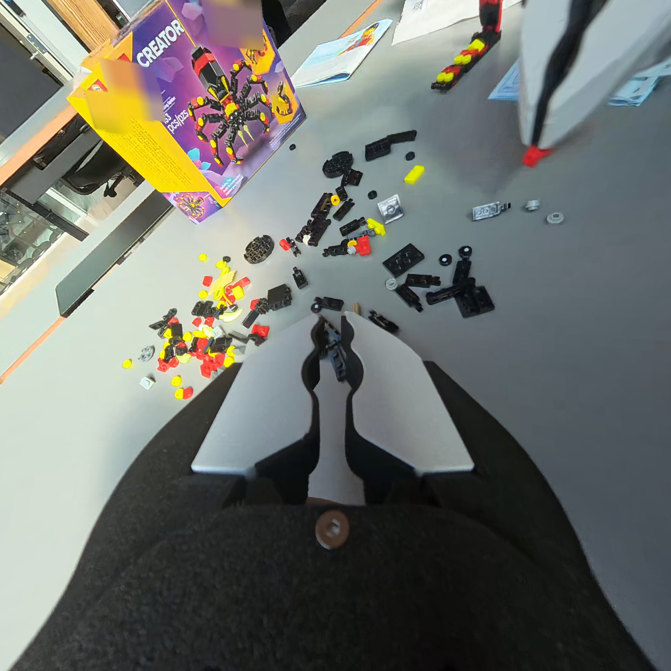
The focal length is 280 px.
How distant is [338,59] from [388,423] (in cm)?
48.9

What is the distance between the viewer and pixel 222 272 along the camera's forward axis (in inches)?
10.81

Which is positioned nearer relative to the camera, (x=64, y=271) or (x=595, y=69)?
(x=595, y=69)

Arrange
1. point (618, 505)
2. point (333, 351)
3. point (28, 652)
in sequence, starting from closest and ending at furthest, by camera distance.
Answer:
point (28, 652) → point (618, 505) → point (333, 351)

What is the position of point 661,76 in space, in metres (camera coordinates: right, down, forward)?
(0.202, -0.161, 0.175)

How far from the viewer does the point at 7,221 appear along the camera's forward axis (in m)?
2.79

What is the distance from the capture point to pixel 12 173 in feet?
3.59

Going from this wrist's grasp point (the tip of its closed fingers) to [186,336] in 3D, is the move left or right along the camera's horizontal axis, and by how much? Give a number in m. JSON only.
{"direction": "left", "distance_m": 0.134}

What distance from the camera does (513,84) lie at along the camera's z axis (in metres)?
0.23

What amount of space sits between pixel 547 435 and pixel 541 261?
97 millimetres

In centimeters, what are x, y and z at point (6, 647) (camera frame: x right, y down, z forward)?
(-22.0, 20.8, 18.8)

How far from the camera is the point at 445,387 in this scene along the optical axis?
0.278 ft

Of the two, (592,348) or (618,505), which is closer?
(618,505)

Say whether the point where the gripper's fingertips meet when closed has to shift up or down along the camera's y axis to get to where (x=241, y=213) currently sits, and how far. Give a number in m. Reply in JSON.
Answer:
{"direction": "up", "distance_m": 0.126}

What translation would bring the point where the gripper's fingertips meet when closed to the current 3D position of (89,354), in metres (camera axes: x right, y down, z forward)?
(-0.271, 0.030, 0.167)

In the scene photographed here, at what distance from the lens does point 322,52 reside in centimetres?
41.9

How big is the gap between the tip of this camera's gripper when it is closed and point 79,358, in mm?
334

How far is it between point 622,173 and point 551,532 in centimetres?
21.6

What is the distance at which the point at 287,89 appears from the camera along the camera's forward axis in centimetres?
31.9

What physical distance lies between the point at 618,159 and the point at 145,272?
43.7cm

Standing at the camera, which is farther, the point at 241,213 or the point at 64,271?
the point at 64,271

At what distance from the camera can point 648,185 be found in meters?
0.16

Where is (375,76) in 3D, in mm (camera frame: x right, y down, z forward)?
(46, -303, 329)

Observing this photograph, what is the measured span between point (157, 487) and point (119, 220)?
549mm

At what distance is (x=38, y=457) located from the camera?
0.26m

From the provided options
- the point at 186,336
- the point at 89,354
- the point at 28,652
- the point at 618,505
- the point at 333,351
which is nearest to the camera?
the point at 28,652

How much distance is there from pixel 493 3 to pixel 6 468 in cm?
62.3
